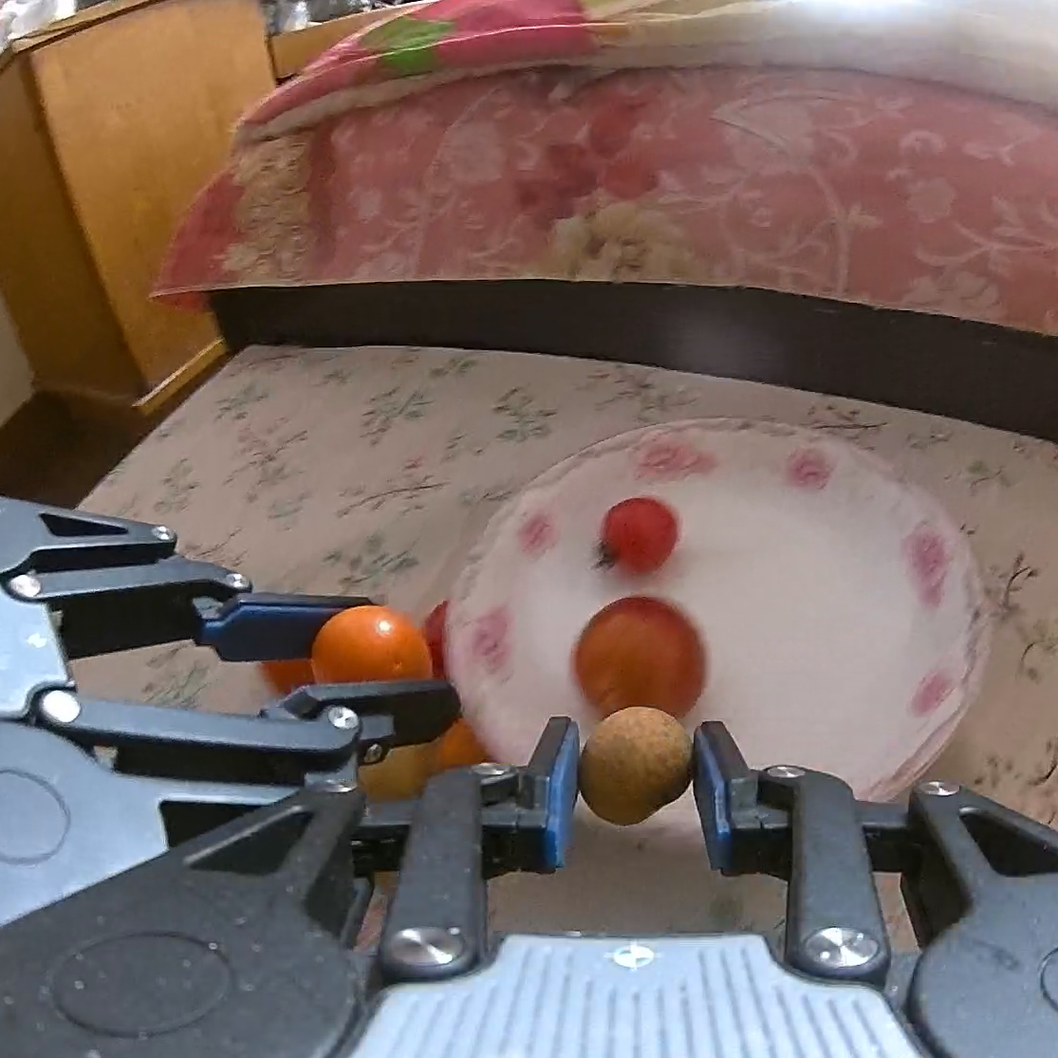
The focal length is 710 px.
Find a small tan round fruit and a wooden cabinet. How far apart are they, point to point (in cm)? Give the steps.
Small tan round fruit: pixel (634, 766), depth ~ 13.6 cm
Wooden cabinet: pixel (103, 150), depth ~ 54.2 cm
Difference across the image ~ 82.1 cm
Depth difference = 54.2 - 13.6 = 40.6 cm
Distance = sqrt(difference across the image**2 + depth difference**2) = sqrt(82.1**2 + 40.6**2) = 91.6 cm
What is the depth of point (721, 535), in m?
0.28
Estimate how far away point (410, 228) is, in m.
0.38
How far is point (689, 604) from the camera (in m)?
0.27
